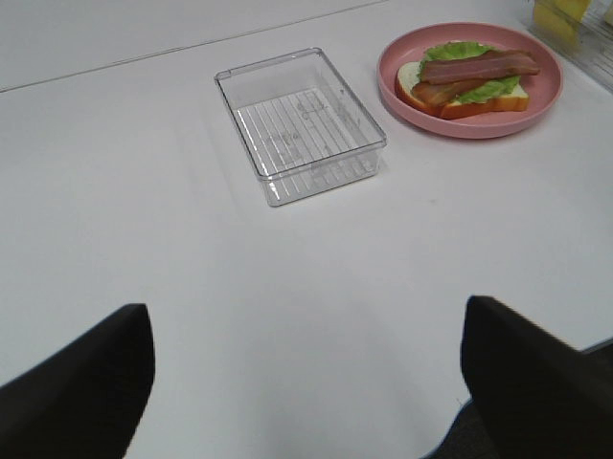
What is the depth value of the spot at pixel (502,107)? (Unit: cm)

53.6 cm

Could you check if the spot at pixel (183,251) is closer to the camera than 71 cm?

yep

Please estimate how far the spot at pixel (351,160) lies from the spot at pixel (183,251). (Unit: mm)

185 mm

